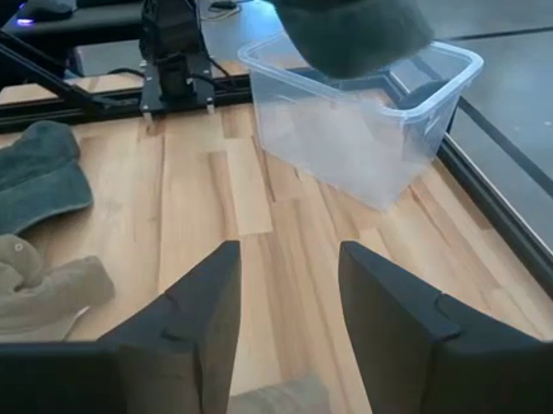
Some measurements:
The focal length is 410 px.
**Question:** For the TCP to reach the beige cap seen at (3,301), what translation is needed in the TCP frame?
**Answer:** left: 9.4 inches, down: 6.6 inches, forward: 8.3 inches

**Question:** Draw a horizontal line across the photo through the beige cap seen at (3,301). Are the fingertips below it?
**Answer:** no

